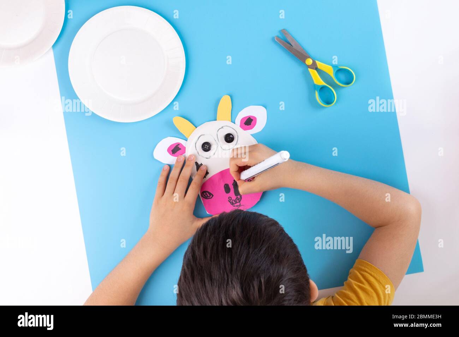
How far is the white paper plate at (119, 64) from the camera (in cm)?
65.3
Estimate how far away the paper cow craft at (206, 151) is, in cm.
66.7
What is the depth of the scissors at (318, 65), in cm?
66.5
